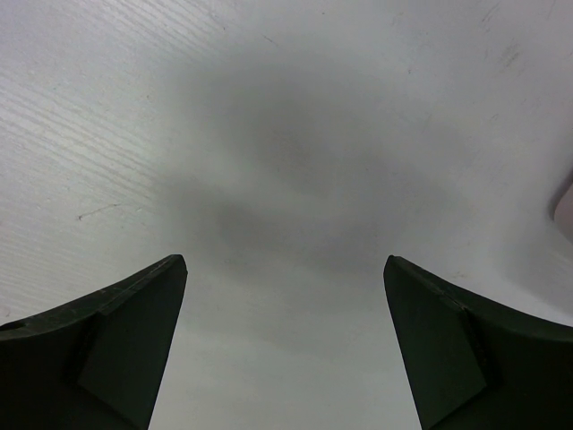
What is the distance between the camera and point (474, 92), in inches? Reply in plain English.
Around 6.9 in.
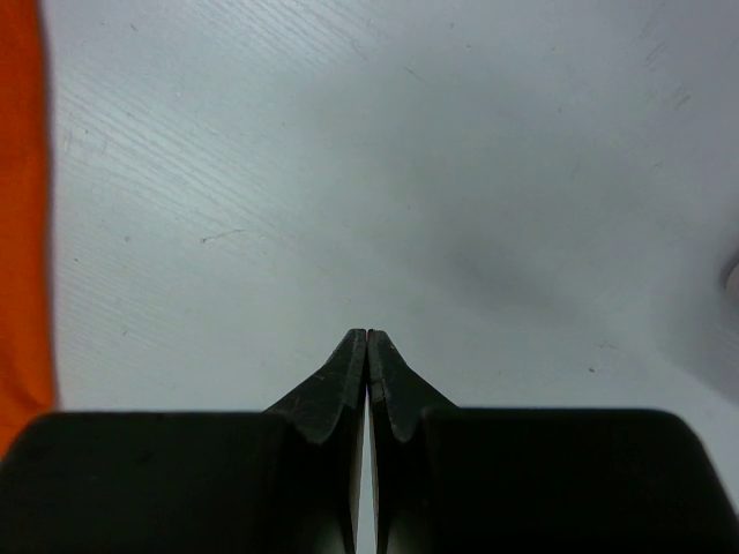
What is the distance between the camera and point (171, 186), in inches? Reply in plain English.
Around 8.0 in.
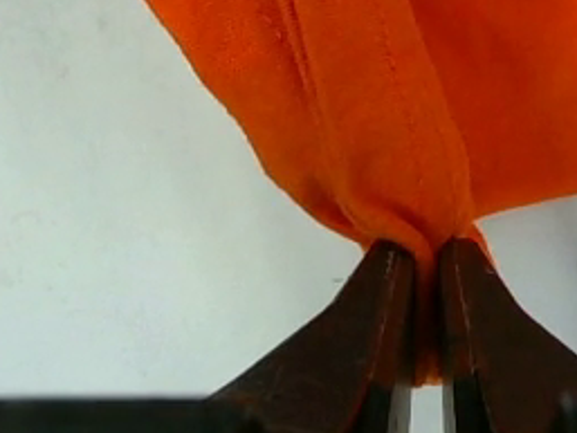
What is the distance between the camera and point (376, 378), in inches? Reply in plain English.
Around 3.6 in.
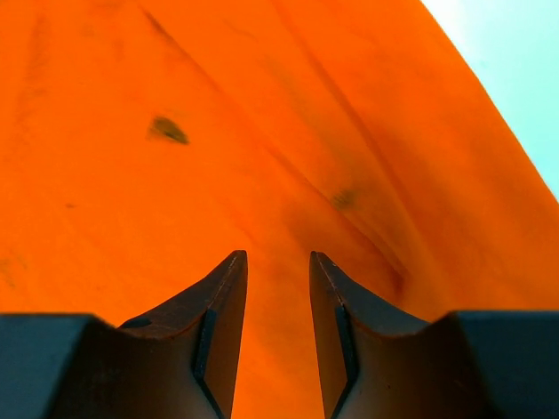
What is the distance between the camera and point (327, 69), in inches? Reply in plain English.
Around 6.4 in.
